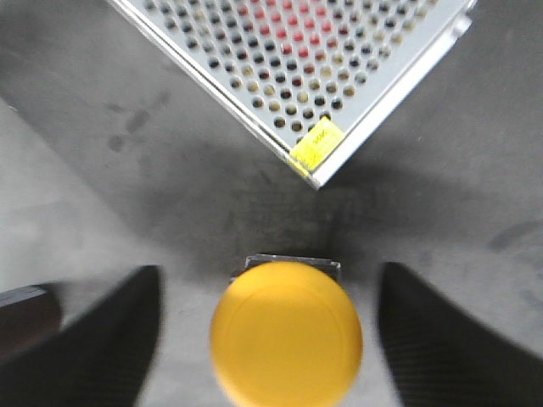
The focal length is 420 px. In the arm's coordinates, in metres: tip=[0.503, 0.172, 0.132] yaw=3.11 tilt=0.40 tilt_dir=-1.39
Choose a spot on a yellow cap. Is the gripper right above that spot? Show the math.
Yellow cap: pixel (287, 334)
Where the gripper would land: (271, 294)
Error right in the image ≈ 0.005 m
Error up in the image ≈ -0.006 m
Image right, in the arm's axes = (cos(yaw), sin(yaw)) = (cos(3.11), sin(3.11)) = (-1.000, 0.032)
Image up, in the arm's axes = (-sin(yaw), cos(yaw)) = (-0.032, -1.000)
Move = error right × image right + error up × image up = 0.005 × (-1.000, 0.032) + (-0.006) × (-0.032, -1.000) = (-0.005, 0.006) m
Goal = tip + move = (0.503, 0.172) + (-0.005, 0.006) = (0.498, 0.178) m
Distance to move = √((-0.005)² + 0.006²) = 0.008 m
Lined up (within 0.02 m)? 0.008 < 0.02, so yes
